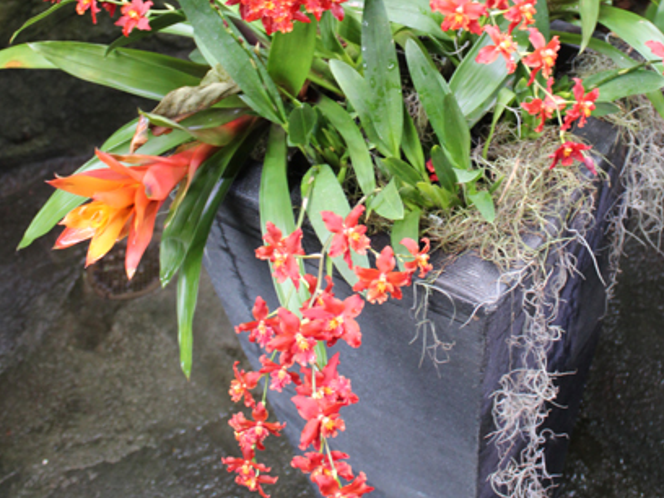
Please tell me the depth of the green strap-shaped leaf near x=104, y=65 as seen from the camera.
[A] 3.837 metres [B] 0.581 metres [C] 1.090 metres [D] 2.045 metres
[C]
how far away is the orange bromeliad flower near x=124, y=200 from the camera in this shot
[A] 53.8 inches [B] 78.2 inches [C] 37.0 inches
[C]
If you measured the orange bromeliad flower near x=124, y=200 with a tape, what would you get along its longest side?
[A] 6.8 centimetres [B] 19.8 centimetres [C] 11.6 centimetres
[B]
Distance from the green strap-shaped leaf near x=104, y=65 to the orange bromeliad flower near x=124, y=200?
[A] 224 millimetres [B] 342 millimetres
[A]
